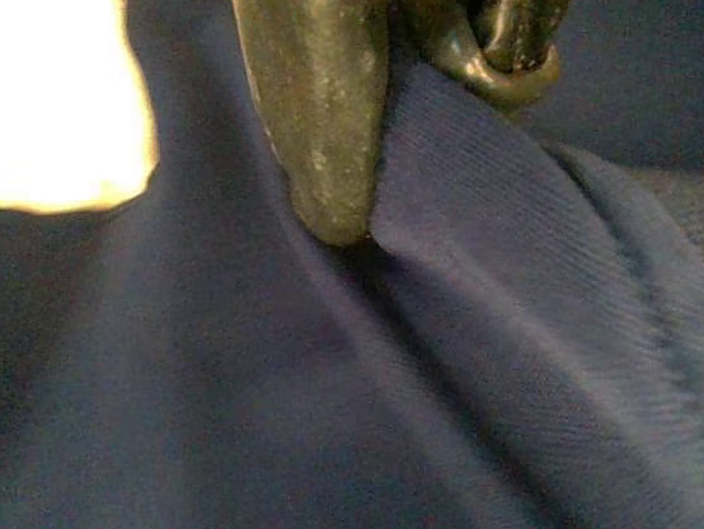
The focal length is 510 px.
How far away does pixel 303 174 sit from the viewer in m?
0.07

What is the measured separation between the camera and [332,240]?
0.265 feet

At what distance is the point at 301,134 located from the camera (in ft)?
0.20

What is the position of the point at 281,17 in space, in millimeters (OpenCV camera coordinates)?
(-8, -26, 54)

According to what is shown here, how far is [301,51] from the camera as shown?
0.180 feet

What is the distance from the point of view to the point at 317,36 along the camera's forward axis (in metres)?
0.05

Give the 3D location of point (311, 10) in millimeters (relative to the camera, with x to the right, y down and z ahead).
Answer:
(-4, -26, 52)

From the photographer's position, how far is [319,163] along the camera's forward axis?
0.205 ft

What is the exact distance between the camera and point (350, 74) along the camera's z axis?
0.179 ft

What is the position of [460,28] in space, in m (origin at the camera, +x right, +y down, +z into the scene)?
(0.013, -0.028, 0.060)

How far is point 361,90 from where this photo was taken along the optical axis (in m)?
0.06

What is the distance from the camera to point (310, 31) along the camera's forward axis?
53mm
